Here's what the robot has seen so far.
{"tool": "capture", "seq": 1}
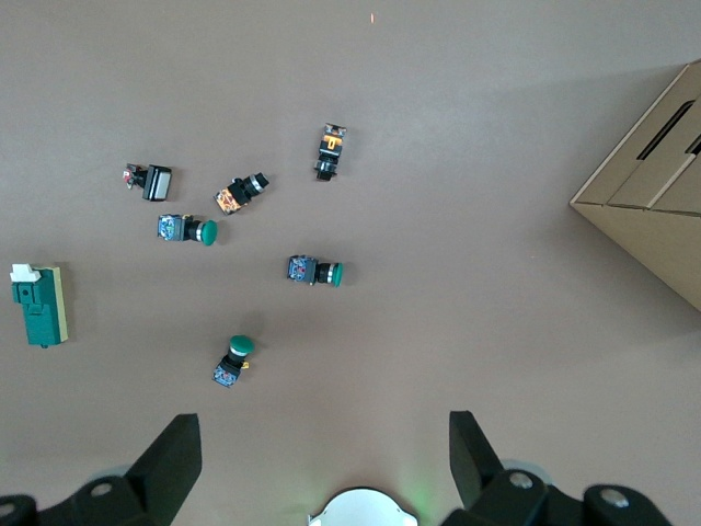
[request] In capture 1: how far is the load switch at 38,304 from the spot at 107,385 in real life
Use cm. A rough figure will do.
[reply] 17 centimeters
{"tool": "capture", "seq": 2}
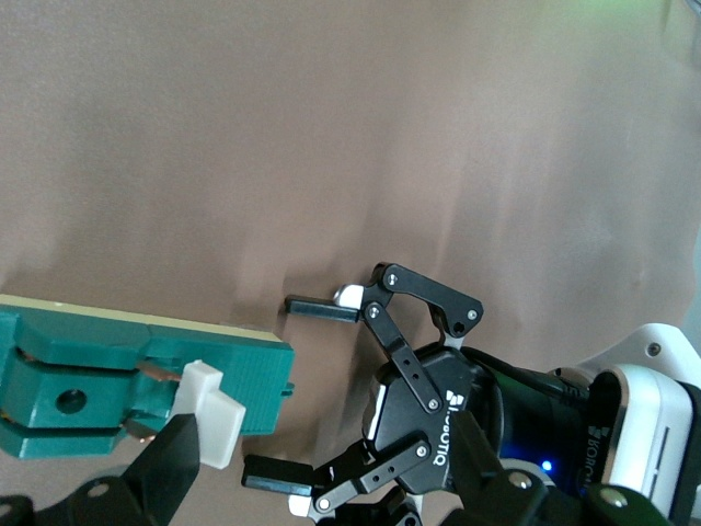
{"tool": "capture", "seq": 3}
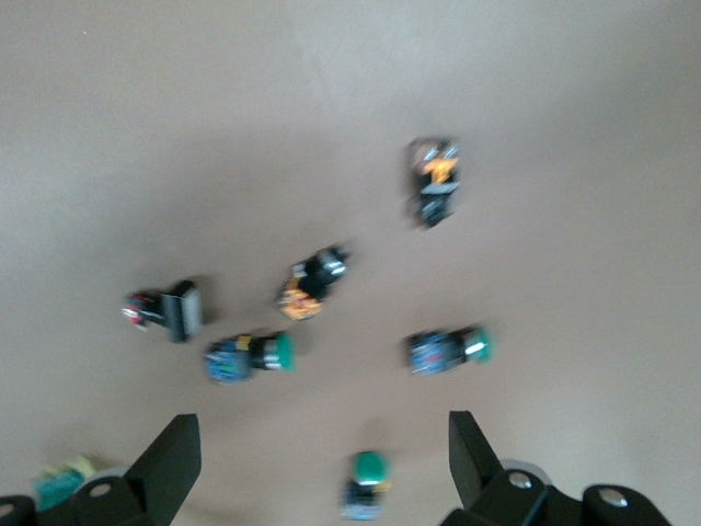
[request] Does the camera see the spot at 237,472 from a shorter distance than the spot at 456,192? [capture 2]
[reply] yes
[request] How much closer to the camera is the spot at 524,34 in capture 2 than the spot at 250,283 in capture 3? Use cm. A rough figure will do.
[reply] 10 centimeters
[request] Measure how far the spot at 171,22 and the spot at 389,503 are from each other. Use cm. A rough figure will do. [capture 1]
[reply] 82 centimeters
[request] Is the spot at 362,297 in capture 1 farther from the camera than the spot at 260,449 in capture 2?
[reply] yes
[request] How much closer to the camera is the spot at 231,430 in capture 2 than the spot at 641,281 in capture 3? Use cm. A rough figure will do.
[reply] 31 centimeters
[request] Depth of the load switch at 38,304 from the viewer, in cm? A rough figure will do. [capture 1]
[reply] 63 centimeters
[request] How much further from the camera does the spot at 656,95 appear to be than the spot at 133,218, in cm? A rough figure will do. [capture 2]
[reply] 23 centimeters
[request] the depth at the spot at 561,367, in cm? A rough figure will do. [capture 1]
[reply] 68 centimeters
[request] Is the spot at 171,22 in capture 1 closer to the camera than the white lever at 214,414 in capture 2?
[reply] no
